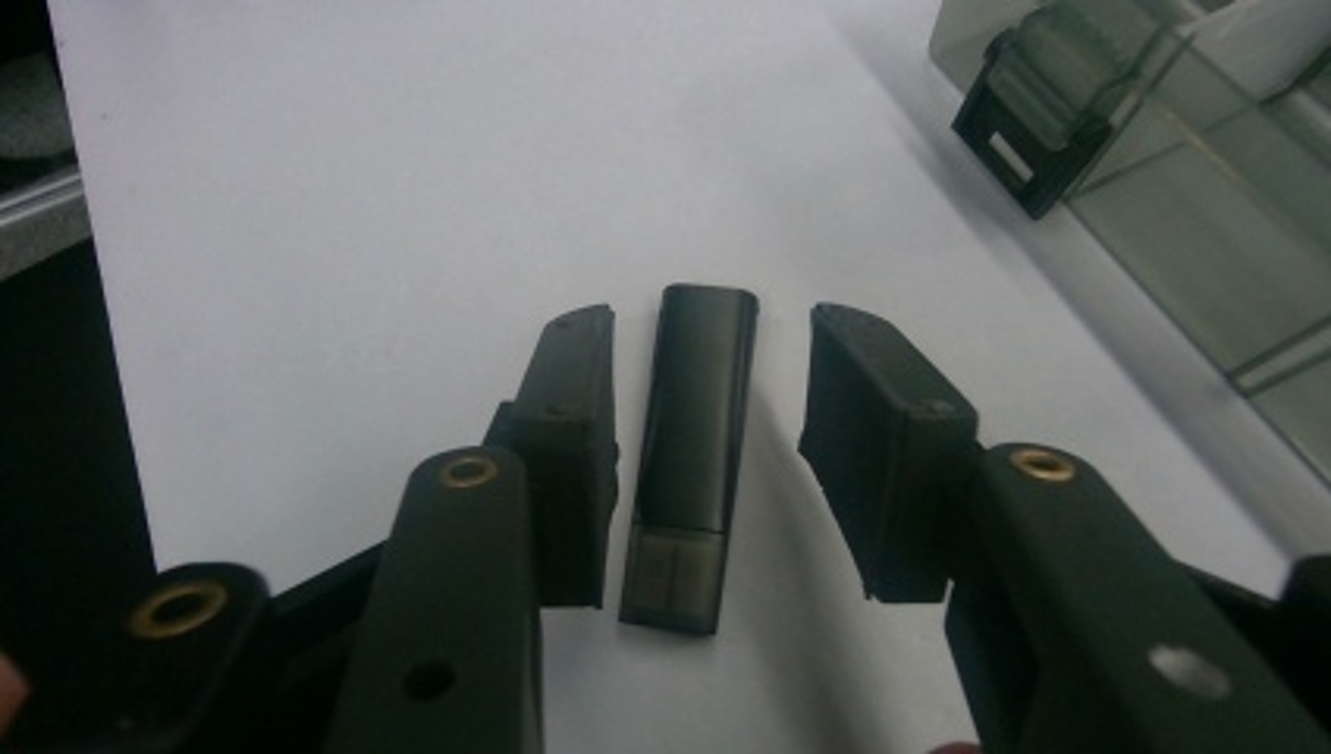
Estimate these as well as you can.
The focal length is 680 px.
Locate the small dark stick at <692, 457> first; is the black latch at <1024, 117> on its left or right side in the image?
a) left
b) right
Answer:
b
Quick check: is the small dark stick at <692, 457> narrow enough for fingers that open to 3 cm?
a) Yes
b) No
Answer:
a
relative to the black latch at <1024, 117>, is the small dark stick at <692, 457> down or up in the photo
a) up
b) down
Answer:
b
